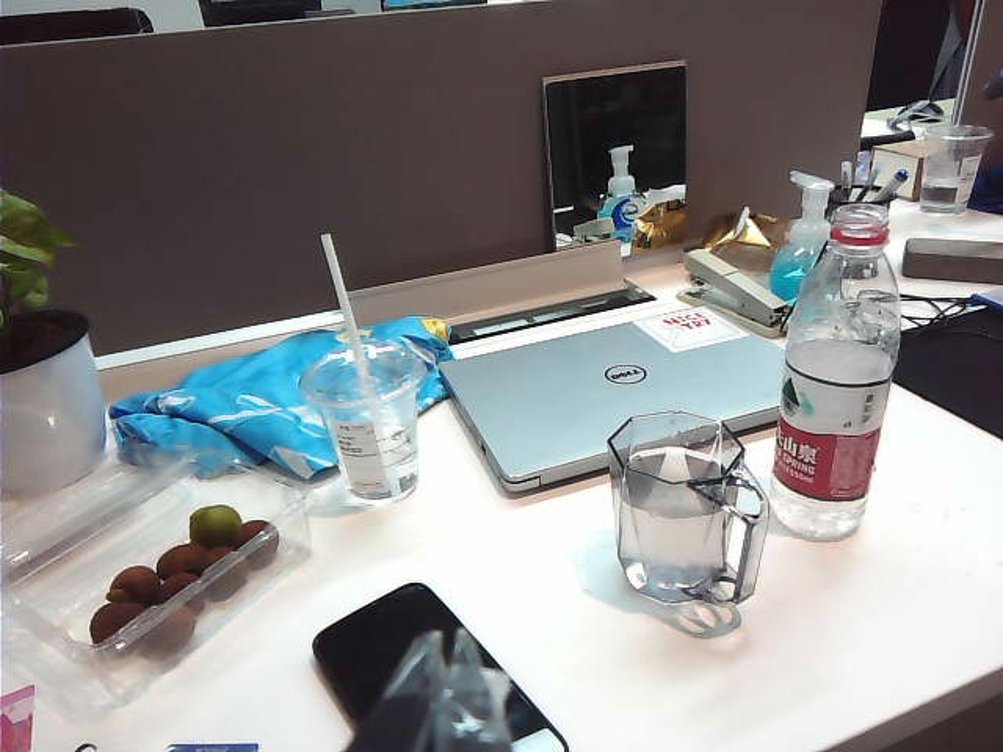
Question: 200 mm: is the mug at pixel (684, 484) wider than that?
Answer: no

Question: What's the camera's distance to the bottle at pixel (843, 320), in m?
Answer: 0.429 m

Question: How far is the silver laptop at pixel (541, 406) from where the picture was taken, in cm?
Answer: 64.9 cm

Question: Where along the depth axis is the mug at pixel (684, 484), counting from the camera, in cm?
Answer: 40.3 cm

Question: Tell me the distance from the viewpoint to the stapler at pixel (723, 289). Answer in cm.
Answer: 83.9 cm

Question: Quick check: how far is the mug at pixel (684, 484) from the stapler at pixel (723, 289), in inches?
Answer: 19.3 in

